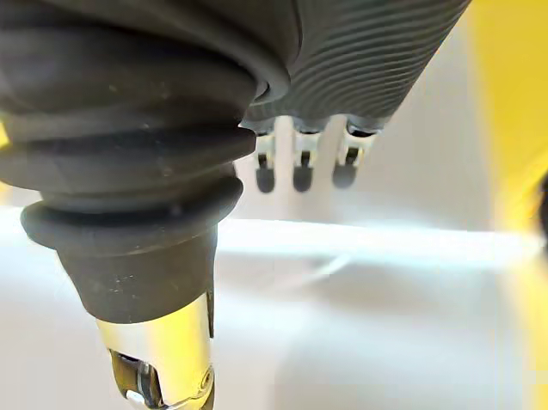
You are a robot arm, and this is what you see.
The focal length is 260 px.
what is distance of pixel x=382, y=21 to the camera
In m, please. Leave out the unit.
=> 0.064
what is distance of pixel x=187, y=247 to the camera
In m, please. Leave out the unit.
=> 0.066
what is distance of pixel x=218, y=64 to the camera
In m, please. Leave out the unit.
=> 0.052
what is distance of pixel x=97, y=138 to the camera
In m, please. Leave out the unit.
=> 0.046
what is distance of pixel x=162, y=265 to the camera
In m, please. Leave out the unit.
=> 0.063
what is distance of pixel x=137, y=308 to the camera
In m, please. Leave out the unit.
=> 0.066
